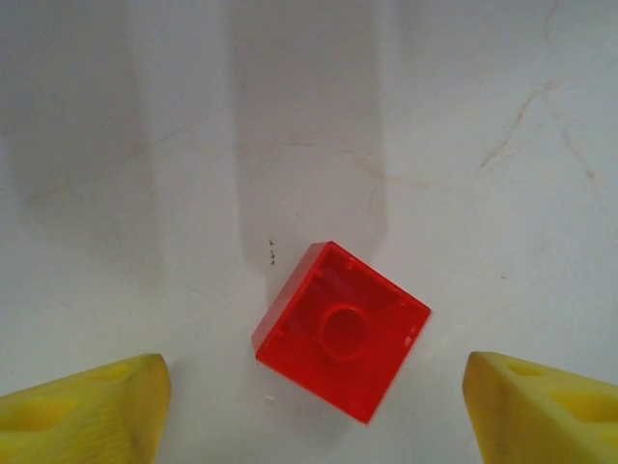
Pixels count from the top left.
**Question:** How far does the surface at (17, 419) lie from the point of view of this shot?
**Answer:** 2.6in.

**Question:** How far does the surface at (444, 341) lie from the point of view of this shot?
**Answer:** 4.7in.

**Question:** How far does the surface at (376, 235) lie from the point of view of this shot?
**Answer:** 4.6in.

